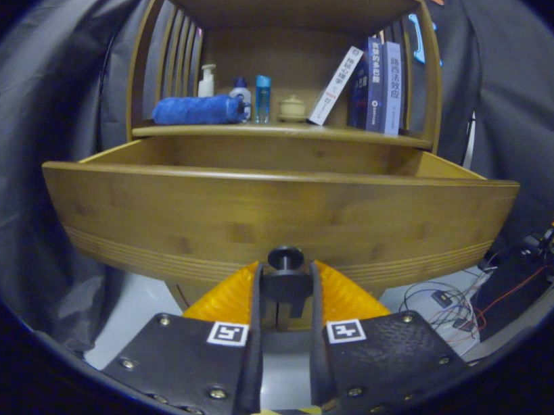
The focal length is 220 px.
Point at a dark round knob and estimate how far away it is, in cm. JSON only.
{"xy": [286, 255], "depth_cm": 14.4}
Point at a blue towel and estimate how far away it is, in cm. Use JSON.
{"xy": [220, 109], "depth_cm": 35.9}
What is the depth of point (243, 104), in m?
0.436
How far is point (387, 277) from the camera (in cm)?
16.2
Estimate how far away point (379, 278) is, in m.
0.162
